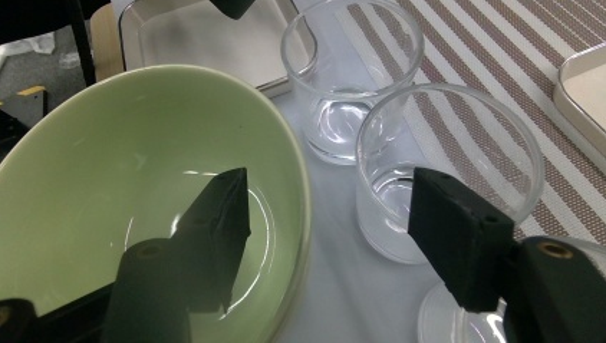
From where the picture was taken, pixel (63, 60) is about 122 cm away.
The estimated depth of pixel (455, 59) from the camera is 25 cm.
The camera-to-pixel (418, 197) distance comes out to 10 cm.
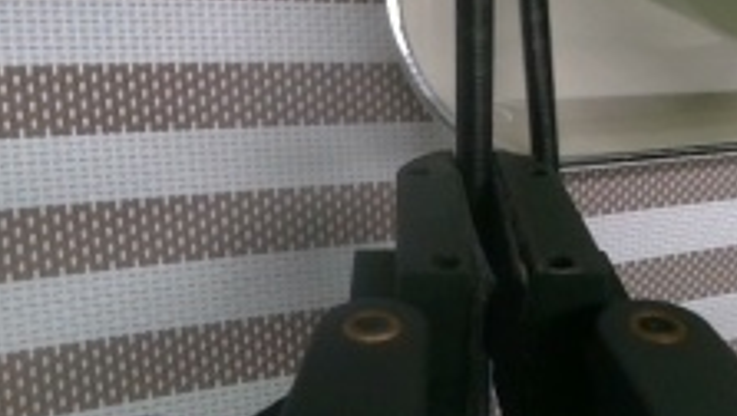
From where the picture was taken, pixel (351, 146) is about 13 cm away.
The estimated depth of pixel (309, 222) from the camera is 13 cm.
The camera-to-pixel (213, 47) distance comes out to 12 cm.
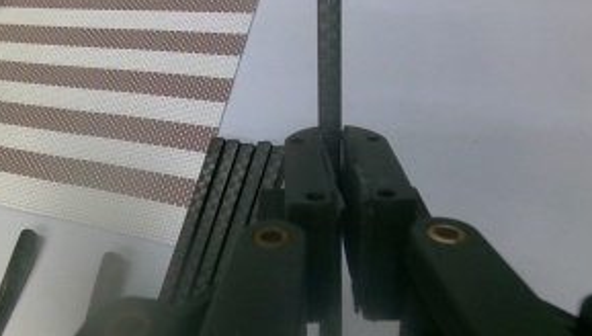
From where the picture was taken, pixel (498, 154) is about 15 cm away.
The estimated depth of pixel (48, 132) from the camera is 20 cm.
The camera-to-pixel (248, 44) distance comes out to 19 cm.
